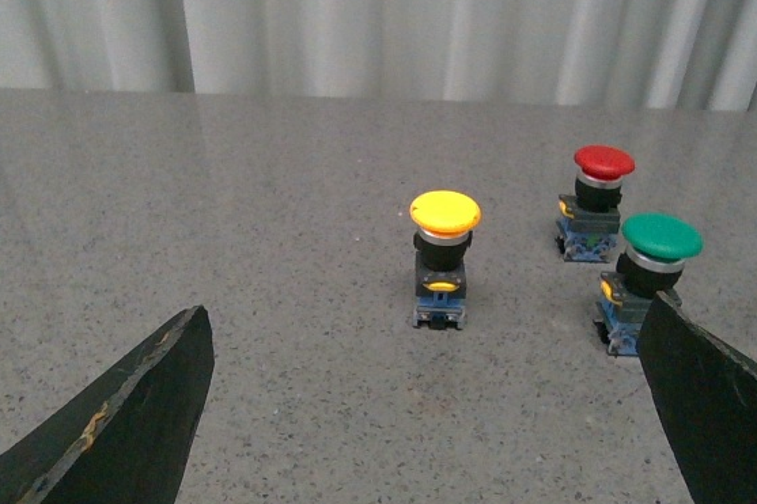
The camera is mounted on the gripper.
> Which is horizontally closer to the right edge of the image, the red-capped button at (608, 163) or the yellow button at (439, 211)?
The red-capped button.
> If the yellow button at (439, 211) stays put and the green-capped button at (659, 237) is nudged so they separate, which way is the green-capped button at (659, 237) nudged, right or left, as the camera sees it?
Right.
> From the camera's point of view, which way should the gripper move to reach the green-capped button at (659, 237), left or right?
Right.
